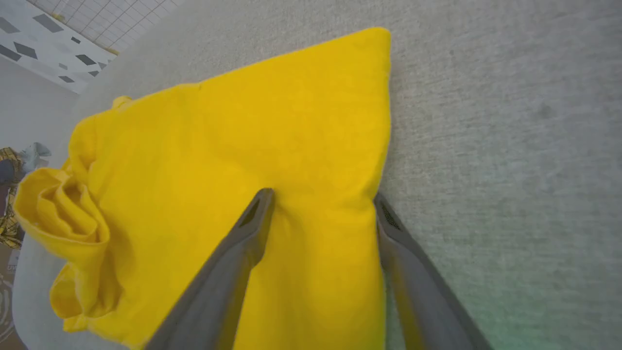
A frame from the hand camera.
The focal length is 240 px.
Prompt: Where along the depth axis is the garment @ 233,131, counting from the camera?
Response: In this image, the depth of the garment @ 233,131 is roughly 13.3 cm.

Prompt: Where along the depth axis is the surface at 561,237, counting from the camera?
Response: In this image, the depth of the surface at 561,237 is roughly 6.7 cm.

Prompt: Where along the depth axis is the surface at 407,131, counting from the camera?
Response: In this image, the depth of the surface at 407,131 is roughly 9.8 cm.

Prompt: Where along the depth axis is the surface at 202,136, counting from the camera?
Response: In this image, the depth of the surface at 202,136 is roughly 14.5 cm.

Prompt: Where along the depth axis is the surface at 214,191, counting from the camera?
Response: In this image, the depth of the surface at 214,191 is roughly 13.4 cm.

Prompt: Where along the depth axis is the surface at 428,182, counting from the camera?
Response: In this image, the depth of the surface at 428,182 is roughly 8.9 cm.

